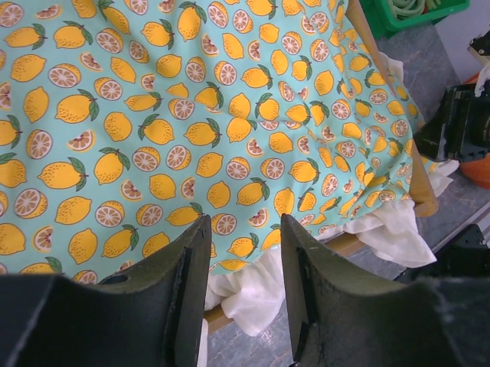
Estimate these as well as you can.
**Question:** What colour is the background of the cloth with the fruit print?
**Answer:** Light blue

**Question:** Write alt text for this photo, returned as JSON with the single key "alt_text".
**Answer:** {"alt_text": "Dark gripper fingers above a light blue cloth printed with lemons and citrus slices, with white fabric beneath its edge and a grey floor below."}

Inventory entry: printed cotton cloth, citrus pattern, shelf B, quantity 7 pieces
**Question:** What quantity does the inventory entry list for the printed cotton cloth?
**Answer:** 7 pieces

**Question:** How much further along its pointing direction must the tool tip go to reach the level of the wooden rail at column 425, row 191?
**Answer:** 6 in

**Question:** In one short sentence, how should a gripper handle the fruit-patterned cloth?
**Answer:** Pinch it gently by an edge and lift slowly so it doesn't snag or bunch up.

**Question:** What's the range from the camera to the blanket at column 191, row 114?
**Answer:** 9 in

